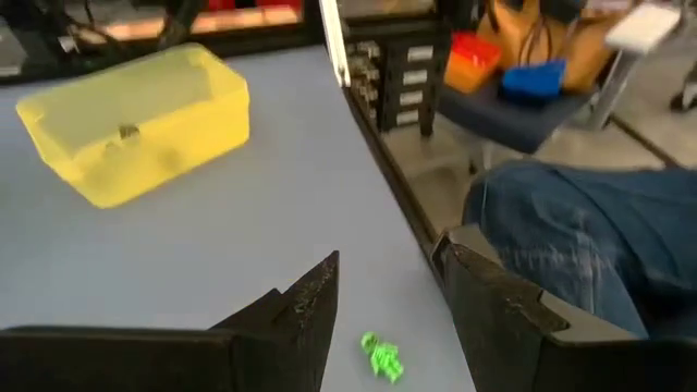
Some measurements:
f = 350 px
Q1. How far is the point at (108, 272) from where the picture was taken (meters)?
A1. approximately 0.284 m

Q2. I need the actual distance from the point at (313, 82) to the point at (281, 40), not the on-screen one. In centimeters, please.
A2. approximately 10.8 cm

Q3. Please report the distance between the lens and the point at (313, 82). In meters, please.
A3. approximately 0.476 m

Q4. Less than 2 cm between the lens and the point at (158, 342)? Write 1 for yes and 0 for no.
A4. 0

